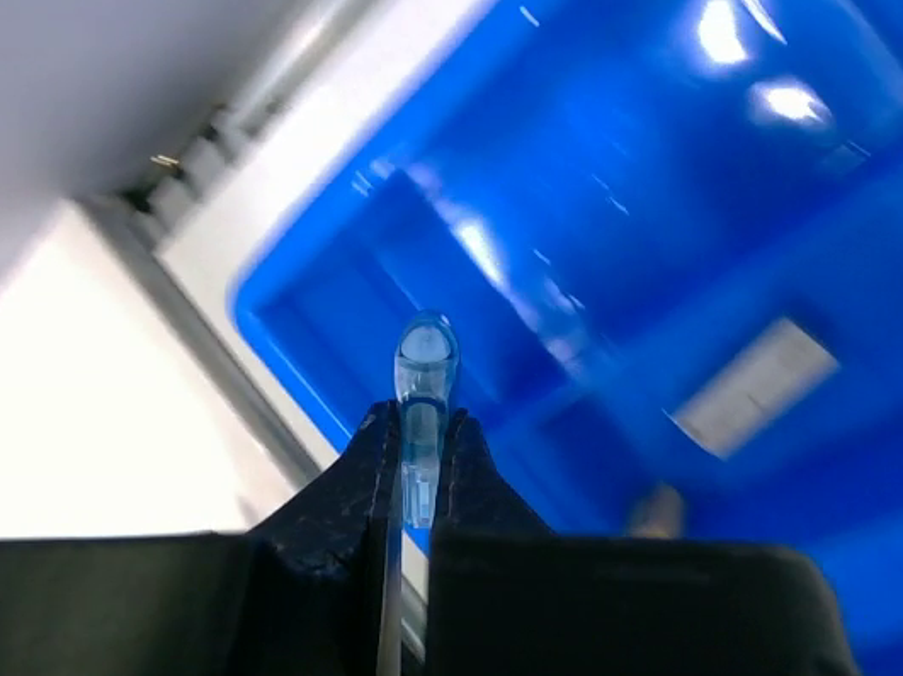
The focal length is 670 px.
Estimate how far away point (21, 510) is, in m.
0.434
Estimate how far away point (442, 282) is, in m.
0.267
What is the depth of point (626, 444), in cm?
26.3
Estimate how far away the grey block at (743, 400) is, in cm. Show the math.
True size ≈ 5.3 cm
Opposite edges: (695, 443), (814, 338)
Size in pixels = √((814 − 695)² + (443 − 338)²) = 159 px
Depth = focal length × true size ÷ size in pixels = 670 × 5.3 ÷ 159 = 22.3 cm
